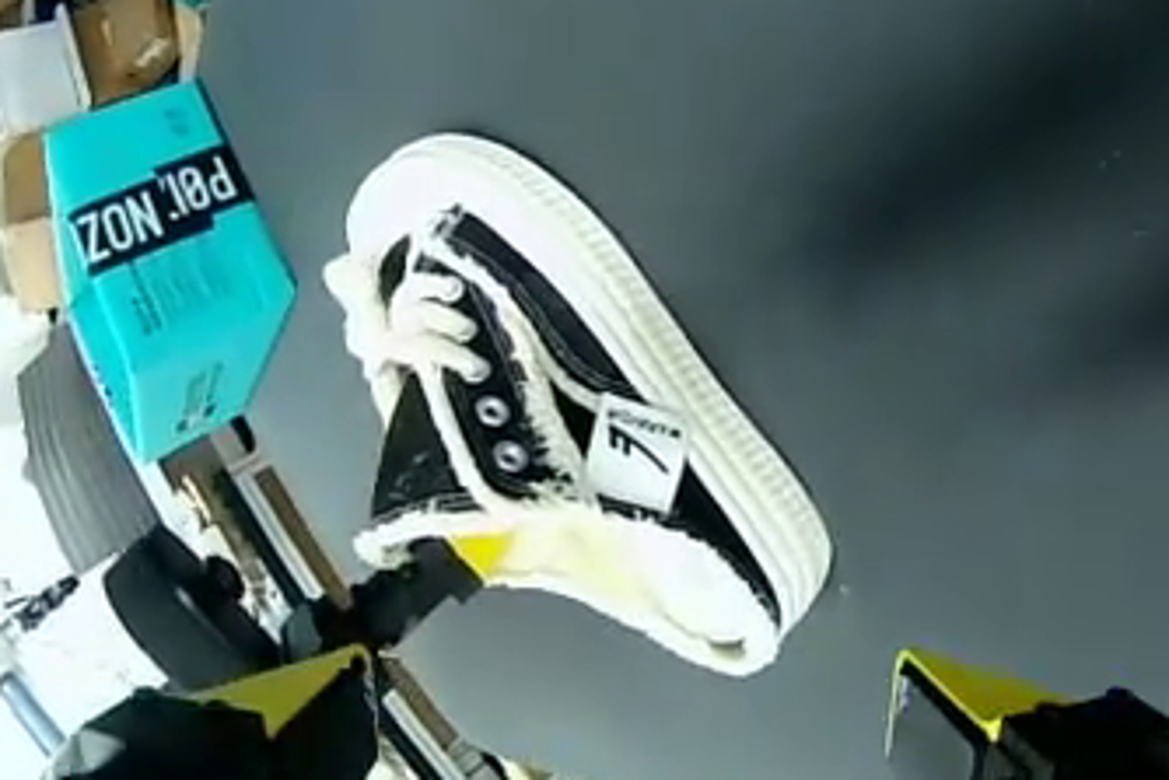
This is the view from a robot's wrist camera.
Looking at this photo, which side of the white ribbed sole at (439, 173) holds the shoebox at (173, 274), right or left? left
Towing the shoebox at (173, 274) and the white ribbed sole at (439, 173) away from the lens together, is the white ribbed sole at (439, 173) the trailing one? yes
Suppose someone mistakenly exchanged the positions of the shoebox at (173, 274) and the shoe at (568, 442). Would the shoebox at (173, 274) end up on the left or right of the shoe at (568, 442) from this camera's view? right
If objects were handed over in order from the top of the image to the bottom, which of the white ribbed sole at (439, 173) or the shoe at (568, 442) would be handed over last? the shoe
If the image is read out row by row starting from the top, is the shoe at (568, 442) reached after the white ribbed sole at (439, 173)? yes
